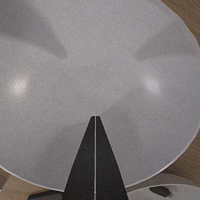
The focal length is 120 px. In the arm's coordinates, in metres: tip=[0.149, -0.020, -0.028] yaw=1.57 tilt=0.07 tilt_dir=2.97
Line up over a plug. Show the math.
Plug: at (161, 191)
Where the gripper would land: (95, 97)
Gap right in the image ≈ 0.116 m
Gap up in the image ≈ -0.179 m
Image right, in the arm's axes = (cos(yaw), sin(yaw)) = (cos(1.57), sin(1.57)) = (0.001, 1.000)
Image up, in the arm's axes = (-sin(yaw), cos(yaw)) = (-1.000, 0.001)
Move = gap right * image right + gap up * image up = 0.116 * (0.001, 1.000) + (-0.179) * (-1.000, 0.001) = (0.179, 0.116) m
Goal = tip + move = (0.149, -0.020) + (0.179, 0.116) = (0.328, 0.096) m
Length of the move = sqrt(0.179^2 + 0.116^2) = 0.213 m
Lined up before the move (within 0.02 m)? 0.213 >= 0.02, so no
